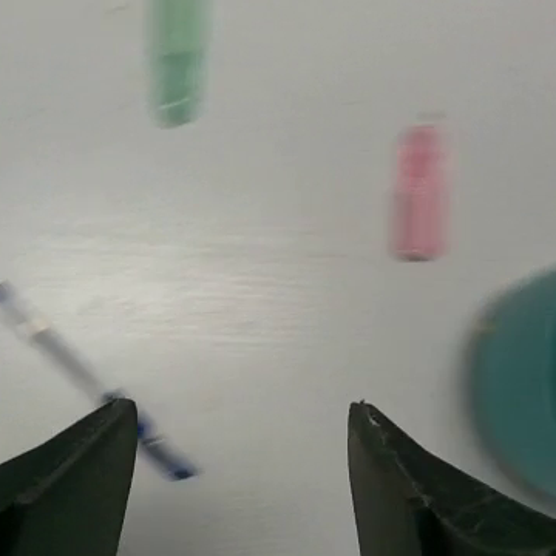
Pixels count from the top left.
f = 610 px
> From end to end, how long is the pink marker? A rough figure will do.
The span of the pink marker along its longest direction is 9 centimetres.
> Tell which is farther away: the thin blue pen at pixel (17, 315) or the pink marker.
Of the two, the thin blue pen at pixel (17, 315) and the pink marker, the farther is the pink marker.
